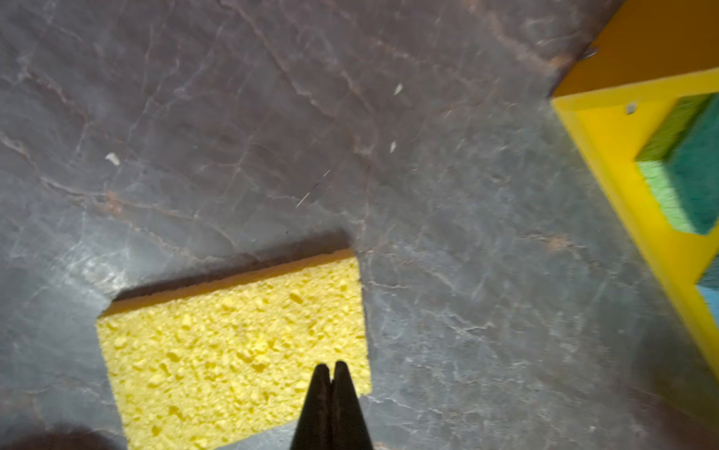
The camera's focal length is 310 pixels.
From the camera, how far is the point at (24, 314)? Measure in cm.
Approx. 12 cm

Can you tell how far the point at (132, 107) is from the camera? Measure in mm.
Approx. 125 mm

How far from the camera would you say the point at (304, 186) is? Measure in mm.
Approx. 160 mm

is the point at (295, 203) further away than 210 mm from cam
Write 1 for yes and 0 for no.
0

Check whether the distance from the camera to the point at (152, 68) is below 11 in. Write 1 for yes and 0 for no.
1

